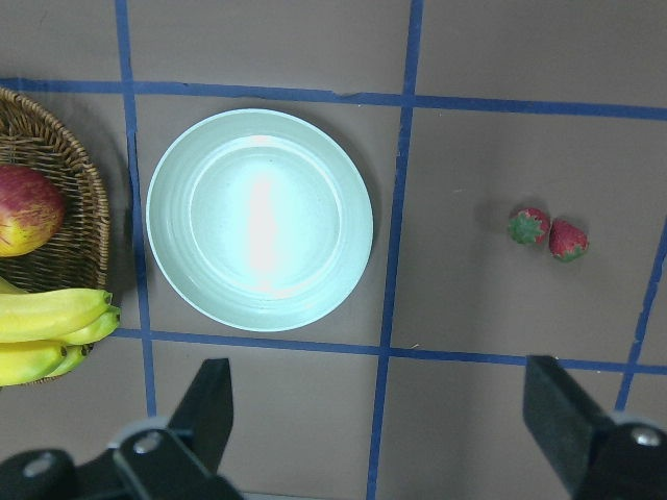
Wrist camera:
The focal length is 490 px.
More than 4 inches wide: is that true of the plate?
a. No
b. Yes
b
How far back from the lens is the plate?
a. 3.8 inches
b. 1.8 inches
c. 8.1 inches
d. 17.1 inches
d
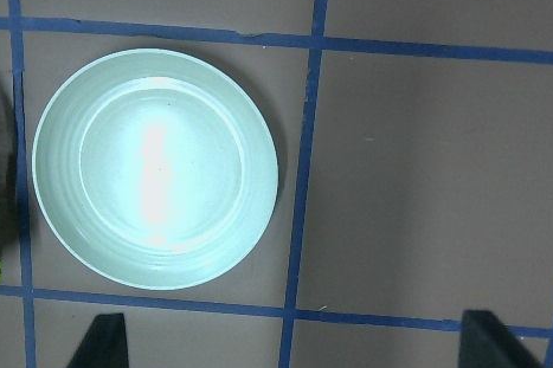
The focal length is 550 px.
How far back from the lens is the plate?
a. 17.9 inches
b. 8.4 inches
a
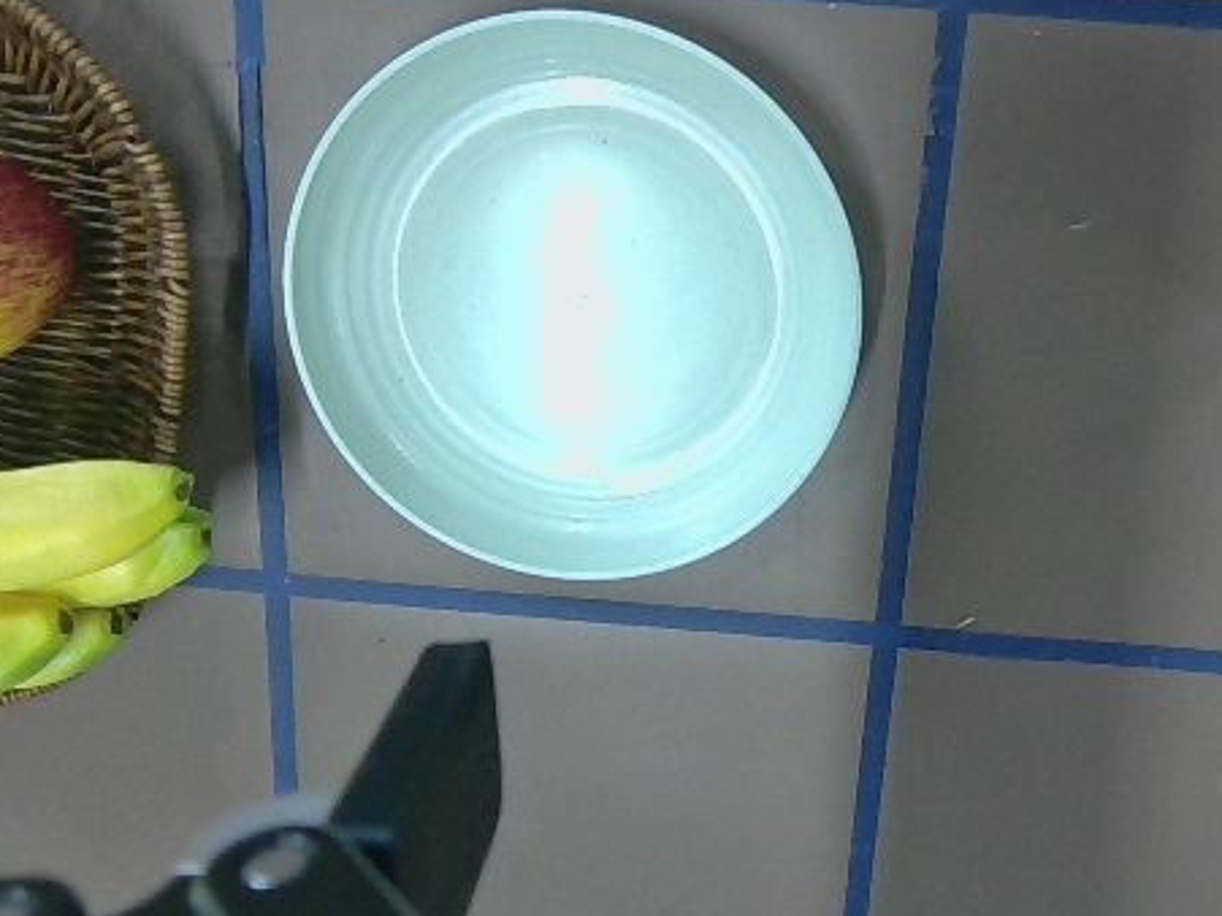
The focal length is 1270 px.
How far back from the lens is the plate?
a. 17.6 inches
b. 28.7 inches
a
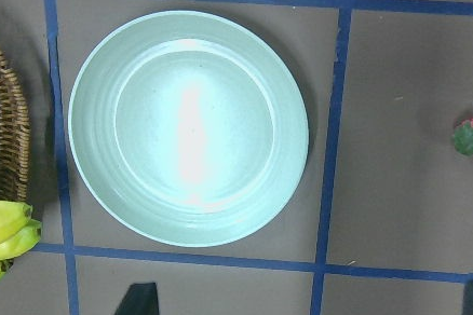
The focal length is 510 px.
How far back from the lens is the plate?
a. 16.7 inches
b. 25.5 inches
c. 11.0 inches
a
